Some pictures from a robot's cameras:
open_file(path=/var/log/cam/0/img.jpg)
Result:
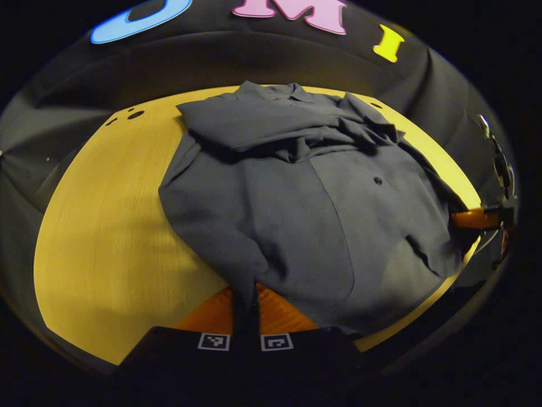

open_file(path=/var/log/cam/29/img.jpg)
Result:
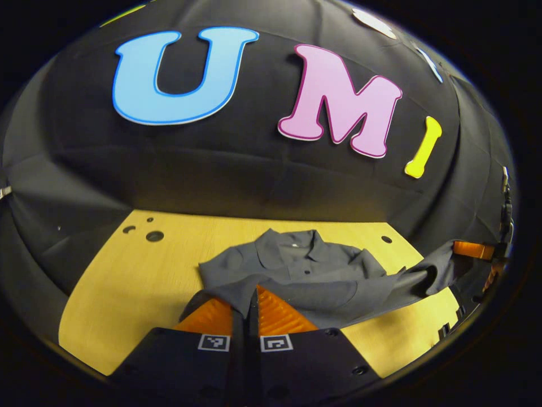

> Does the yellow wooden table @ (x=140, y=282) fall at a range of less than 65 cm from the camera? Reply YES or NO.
YES
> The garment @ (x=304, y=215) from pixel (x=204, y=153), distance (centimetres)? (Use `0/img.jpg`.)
approx 15.9 cm
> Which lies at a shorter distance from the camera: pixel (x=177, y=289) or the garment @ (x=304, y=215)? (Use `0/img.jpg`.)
That's pixel (x=177, y=289).
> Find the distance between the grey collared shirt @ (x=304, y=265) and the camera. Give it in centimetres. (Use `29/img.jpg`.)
That's 44.5 cm.
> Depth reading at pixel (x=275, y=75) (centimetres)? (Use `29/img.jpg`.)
Pixel (x=275, y=75) sits about 29.9 cm away.
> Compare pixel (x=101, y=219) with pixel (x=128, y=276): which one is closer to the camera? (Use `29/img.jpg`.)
Pixel (x=128, y=276), by the look of it.
